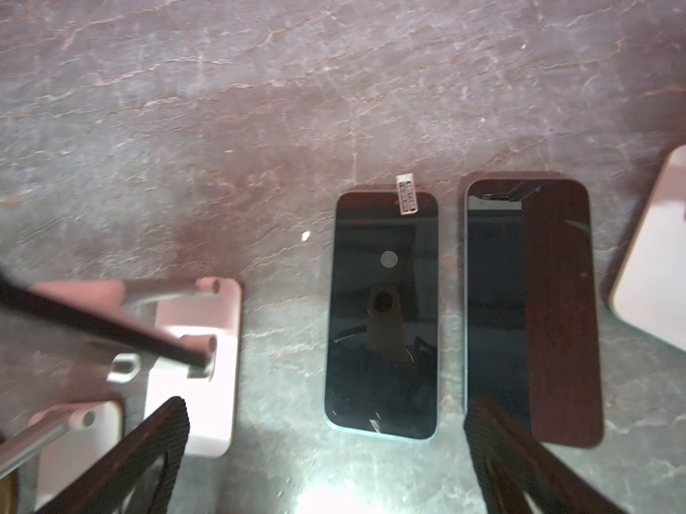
shallower of the spot at (x=179, y=62) and the spot at (x=343, y=205) = spot at (x=343, y=205)
distance from camera to the spot at (x=291, y=103) (cm) = 24
estimated depth of the labelled flat phone @ (x=383, y=312) (cm) = 19
